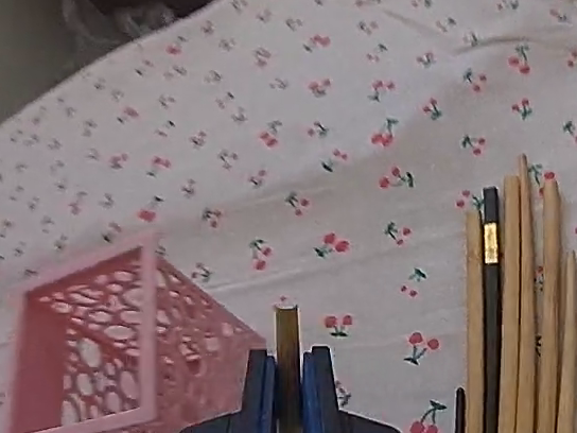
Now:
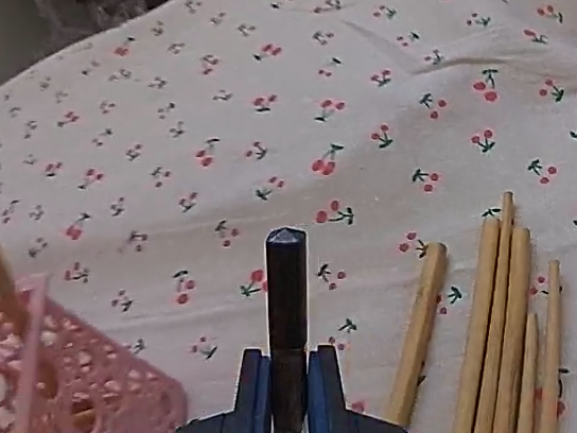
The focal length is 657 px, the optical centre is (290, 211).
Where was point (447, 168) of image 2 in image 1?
[492, 133]
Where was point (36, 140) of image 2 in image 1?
[97, 136]
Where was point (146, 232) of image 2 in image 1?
[219, 209]
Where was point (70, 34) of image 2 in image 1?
[105, 42]
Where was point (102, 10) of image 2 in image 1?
[130, 20]
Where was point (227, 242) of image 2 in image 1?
[298, 211]
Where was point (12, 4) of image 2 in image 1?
[39, 19]
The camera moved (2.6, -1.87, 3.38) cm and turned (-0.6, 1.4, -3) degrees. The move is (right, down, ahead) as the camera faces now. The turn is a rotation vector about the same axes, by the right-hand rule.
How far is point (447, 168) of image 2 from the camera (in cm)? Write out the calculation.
In image 1: (492, 133)
Lens distortion: too large to triangulate
Estimated depth ≈ 29.1 cm
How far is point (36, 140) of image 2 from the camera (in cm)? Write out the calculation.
In image 1: (97, 136)
Lens distortion: too large to triangulate
Estimated depth ≈ 43.7 cm
